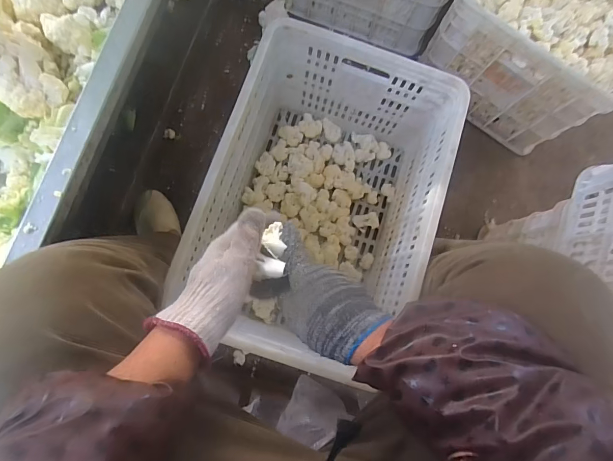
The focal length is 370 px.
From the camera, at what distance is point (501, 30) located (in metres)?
0.638

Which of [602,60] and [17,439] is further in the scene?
[602,60]

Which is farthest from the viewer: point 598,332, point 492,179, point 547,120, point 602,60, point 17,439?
point 492,179

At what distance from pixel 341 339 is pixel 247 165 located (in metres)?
0.482

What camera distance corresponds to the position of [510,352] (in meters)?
0.292

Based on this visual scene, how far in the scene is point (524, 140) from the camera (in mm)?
833

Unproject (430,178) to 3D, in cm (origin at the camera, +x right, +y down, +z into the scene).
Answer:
(21.0, -8.7, 62.3)

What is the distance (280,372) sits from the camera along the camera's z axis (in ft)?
2.560

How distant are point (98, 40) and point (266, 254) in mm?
346

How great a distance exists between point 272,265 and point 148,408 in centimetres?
16.4

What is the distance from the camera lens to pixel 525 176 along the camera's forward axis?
876mm

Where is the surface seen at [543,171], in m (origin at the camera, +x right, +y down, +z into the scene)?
(0.565, -0.140, 0.878)

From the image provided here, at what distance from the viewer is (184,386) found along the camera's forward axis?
31.0 cm

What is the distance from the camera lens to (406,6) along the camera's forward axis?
30.11 inches

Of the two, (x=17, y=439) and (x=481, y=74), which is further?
(x=481, y=74)

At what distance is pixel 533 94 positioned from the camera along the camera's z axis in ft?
2.344

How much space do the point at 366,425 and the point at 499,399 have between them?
0.156 m

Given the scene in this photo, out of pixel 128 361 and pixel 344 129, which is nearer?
pixel 128 361

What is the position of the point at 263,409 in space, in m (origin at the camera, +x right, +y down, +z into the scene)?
(-0.081, 0.336, 0.694)

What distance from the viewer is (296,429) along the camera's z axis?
499 millimetres

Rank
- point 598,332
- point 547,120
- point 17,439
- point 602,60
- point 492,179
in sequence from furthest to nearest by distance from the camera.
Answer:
point 492,179, point 547,120, point 602,60, point 598,332, point 17,439

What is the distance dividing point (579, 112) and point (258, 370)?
0.803 meters

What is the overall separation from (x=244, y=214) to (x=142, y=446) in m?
0.212
